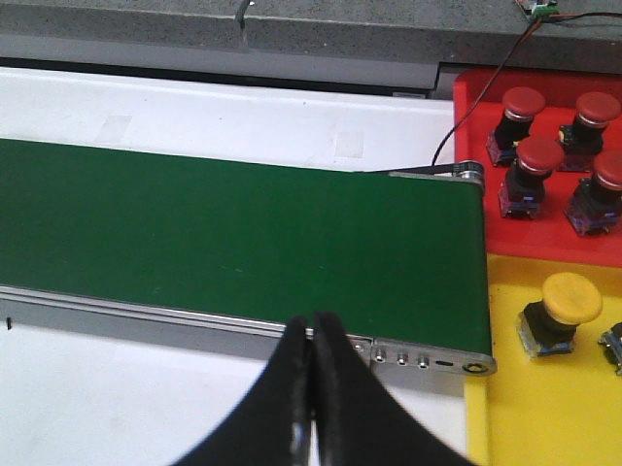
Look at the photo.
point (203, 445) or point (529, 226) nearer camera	Point (203, 445).
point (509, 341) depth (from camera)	38.6 centimetres.
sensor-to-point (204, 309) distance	33.8 centimetres.
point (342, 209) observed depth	38.8 centimetres.
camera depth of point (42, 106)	59.5 centimetres.
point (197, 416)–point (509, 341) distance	25.1 centimetres.
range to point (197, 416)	36.3 centimetres.
